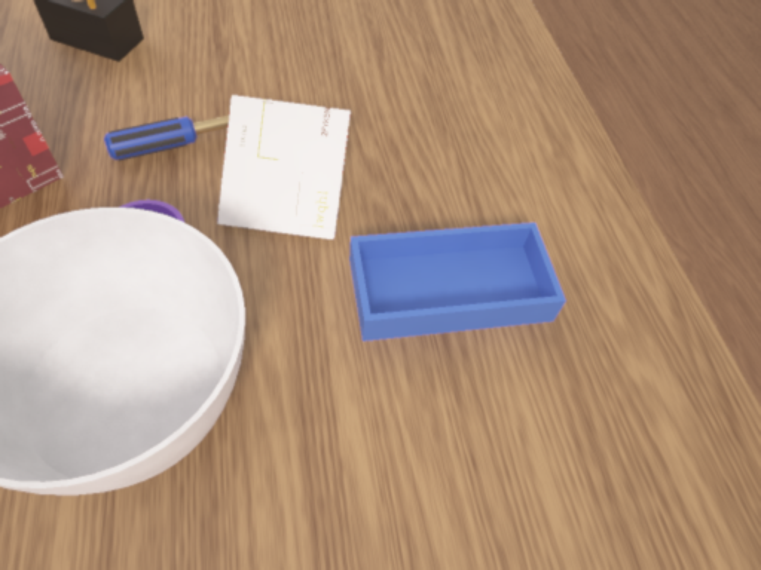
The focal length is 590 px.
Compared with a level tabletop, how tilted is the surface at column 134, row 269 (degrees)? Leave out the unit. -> 72
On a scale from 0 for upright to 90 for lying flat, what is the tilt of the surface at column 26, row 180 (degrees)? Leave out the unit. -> 0
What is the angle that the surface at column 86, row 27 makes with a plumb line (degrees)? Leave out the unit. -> 0
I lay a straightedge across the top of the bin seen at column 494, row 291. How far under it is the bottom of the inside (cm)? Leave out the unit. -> 2
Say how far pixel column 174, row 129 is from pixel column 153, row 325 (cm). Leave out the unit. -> 18
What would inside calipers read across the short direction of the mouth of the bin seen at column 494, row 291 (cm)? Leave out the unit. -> 6
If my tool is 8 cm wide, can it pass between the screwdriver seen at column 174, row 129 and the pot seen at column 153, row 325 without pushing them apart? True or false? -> true
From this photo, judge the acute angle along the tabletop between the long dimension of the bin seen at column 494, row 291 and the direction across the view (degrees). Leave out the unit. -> 9
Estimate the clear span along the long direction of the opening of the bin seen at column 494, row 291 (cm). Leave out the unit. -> 13
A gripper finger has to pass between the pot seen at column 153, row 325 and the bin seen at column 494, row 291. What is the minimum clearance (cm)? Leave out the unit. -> 8
